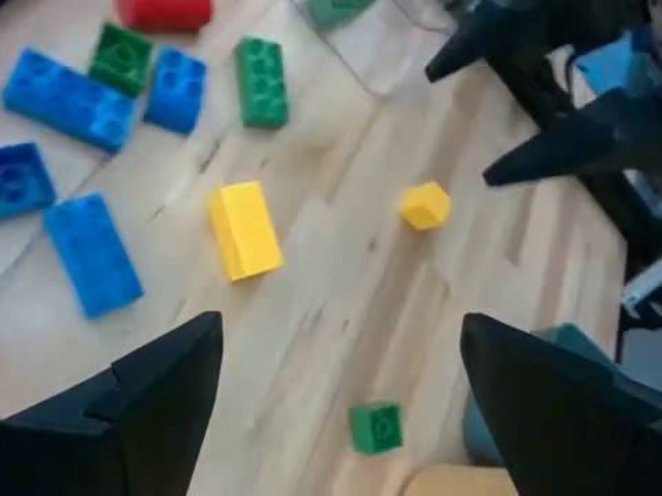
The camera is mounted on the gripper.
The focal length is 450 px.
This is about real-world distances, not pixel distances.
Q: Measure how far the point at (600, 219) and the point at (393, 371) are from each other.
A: They're about 47.2 centimeters apart.
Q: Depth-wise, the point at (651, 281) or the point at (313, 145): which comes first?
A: The point at (313, 145) is in front.
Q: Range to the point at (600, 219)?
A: About 67.4 centimeters.
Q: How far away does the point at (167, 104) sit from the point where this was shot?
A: That's 28.3 centimeters.
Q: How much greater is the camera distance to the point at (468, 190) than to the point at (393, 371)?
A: About 11.2 centimeters further away.
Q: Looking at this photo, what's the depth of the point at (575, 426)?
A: Roughly 6.9 centimeters from the viewpoint.
